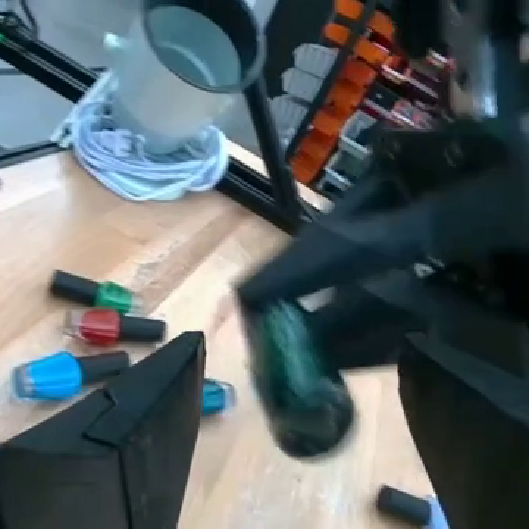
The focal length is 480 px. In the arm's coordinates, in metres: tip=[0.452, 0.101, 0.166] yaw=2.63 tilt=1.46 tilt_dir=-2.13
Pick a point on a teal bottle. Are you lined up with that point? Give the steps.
Teal bottle: pixel (294, 373)
Where the gripper would land if it went straight down: (298, 348)
Gap right in the picture ≈ -0.003 m
Gap up in the picture ≈ -0.012 m
Picture right, in the arm's axes = (cos(yaw), sin(yaw)) = (cos(2.63), sin(2.63)) = (-0.872, 0.490)
Picture up, in the arm's axes = (-sin(yaw), cos(yaw)) = (-0.490, -0.872)
Move = gap right × picture right + gap up × picture up = -0.003 × (-0.872, 0.490) + (-0.012) × (-0.490, -0.872) = (0.008, 0.009) m
Goal = tip + move = (0.452, 0.101) + (0.008, 0.009) = (0.460, 0.110) m
Distance to move = √(0.008² + 0.009²) = 0.012 m
Lined up (within 0.02 m)? 0.012 < 0.02, so yes
